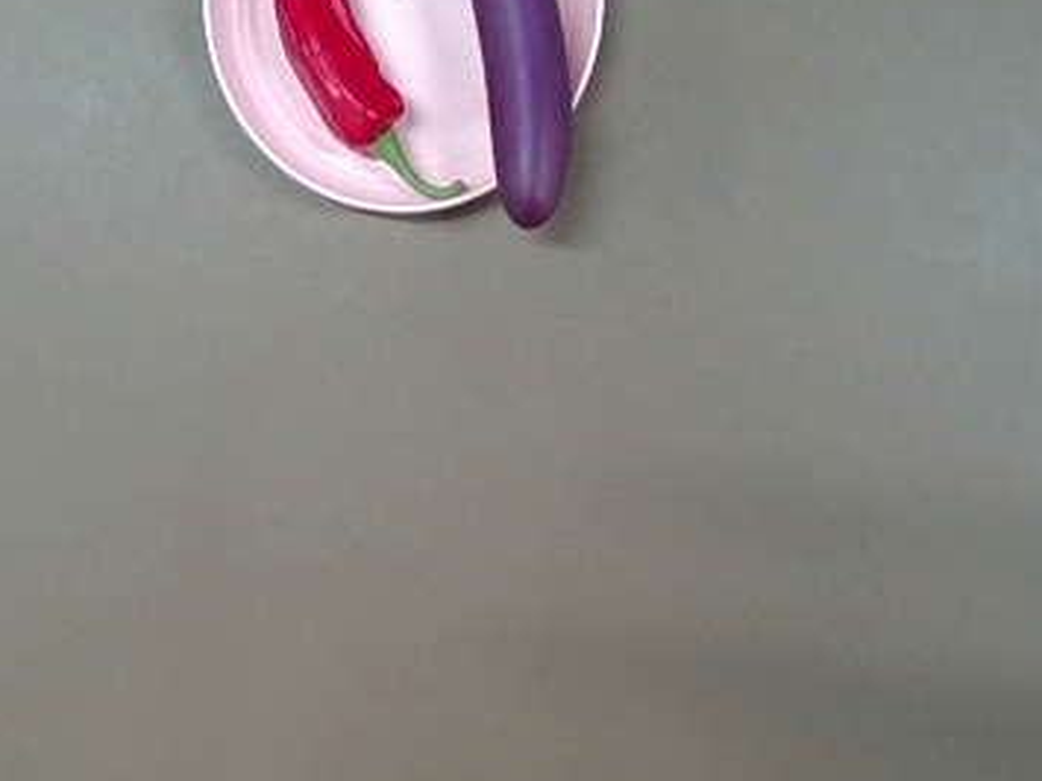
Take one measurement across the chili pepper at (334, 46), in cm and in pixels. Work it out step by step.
Physical size ≈ 3.7 cm
Endpoints: (294, 67), (362, 33)
Size in pixels = sqrt((362 - 294)^2 + (67 - 33)^2) = 76 px
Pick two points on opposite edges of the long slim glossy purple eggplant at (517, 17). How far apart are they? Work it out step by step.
Physical size ≈ 3.8 cm
Endpoints: (477, 25), (558, 10)
Size in pixels = sqrt((558 - 477)^2 + (25 - 10)^2) = 82 px
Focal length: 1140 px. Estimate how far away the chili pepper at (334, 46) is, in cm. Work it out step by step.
Depth = focal length * physical size / size in pixels = 1140 * 3.7 / 76 = 55.5 cm
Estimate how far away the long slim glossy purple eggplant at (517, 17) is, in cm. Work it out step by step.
Depth = focal length * physical size / size in pixels = 1140 * 3.8 / 82 = 52.8 cm
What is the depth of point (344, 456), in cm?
63.9
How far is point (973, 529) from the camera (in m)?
0.634
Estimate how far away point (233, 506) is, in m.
0.648
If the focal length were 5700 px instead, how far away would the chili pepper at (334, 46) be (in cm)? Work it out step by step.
Depth = focal length * physical size / size in pixels = 5700 * 3.7 / 76 = 277.5 cm
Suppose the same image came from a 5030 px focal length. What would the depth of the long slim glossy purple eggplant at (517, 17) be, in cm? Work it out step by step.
Depth = focal length * physical size / size in pixels = 5030 * 3.8 / 82 = 233.1 cm
